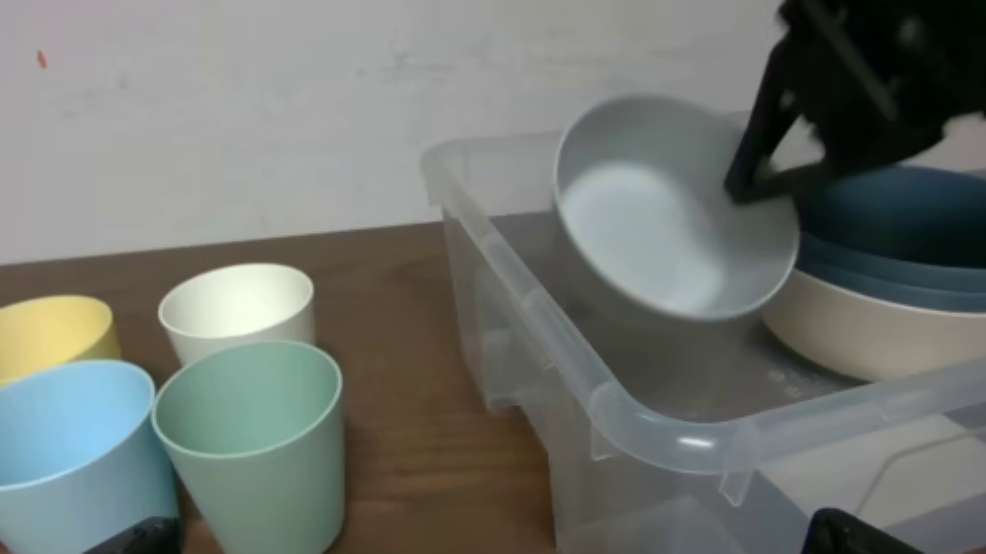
**To grab the pale green cup at column 248, row 406, should the operator jog the gripper to the left or right, as seen in the camera image?**
left

**Counting sideways only, which of the yellow cup at column 46, row 331 or the white cup at column 244, row 305 sits farther from the left side of the frame?**
the white cup

**Assuming grippers parked at each side edge of the image and the closer one picks things up, will the right gripper pick up the pale green cup at column 248, row 406?**
no

**Which way should a virtual pan shift the view, left or right, so that the white cup at column 244, row 305 drifts toward the centre?**
left

**With pixel rows counted downward from the top edge, which has the smaller row number, the pale green cup at column 248, row 406 or the white cup at column 244, row 305?**
the white cup

